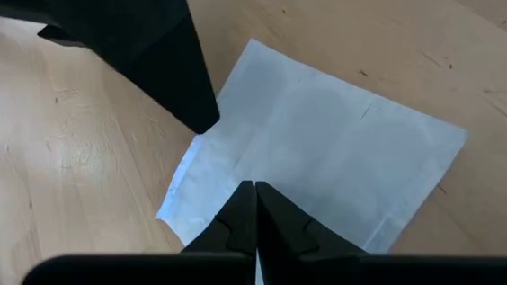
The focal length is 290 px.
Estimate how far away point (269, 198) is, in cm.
8.9
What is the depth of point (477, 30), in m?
0.088
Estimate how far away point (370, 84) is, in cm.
10.1
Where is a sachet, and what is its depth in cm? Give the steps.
Location: (329, 138)
Edges: (202, 135), (407, 222)
Size in the image = √((407 - 202)² + (222 - 135)²) = 223 px
Physical size ≈ 8.5 cm
Depth = focal length × physical size / size in the image = 290 × 8.5 / 223 = 11.1 cm
